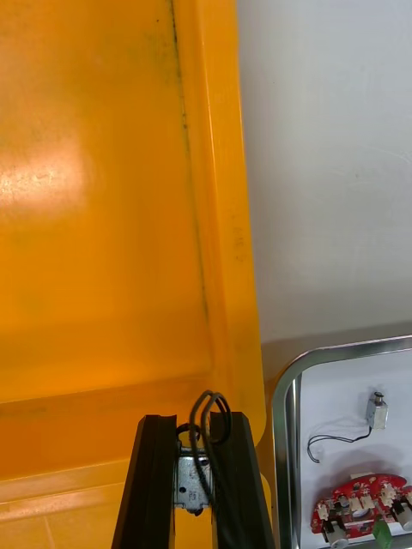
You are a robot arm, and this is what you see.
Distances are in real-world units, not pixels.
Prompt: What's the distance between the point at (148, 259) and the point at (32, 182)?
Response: Approximately 0.087 meters.

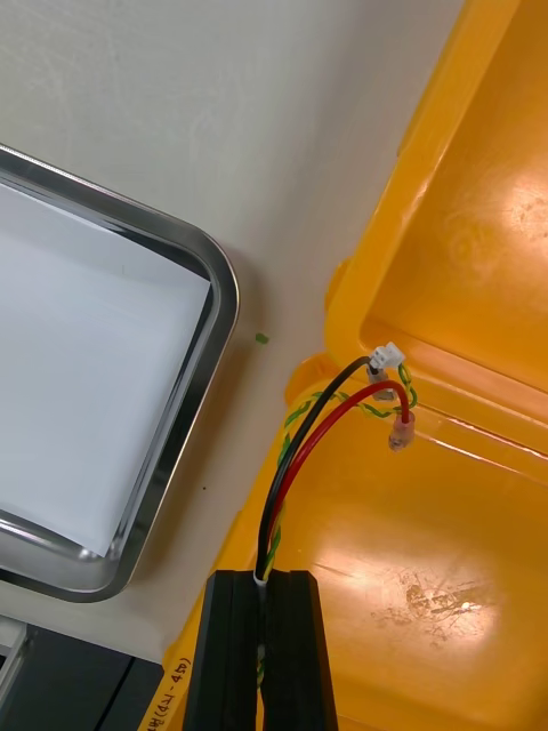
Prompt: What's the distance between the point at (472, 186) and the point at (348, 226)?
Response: Approximately 0.068 meters.

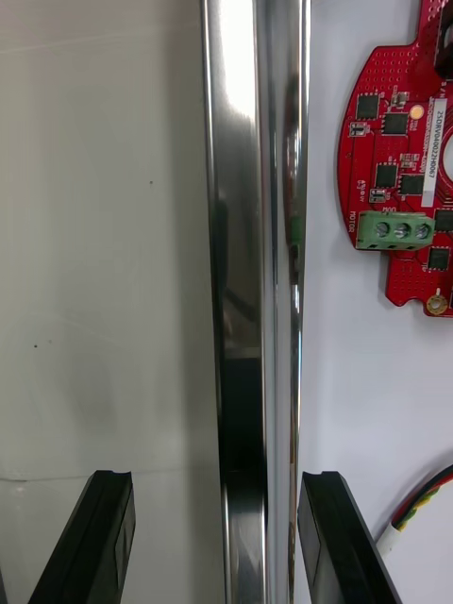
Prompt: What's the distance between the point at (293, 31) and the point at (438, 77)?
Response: Approximately 0.040 meters.

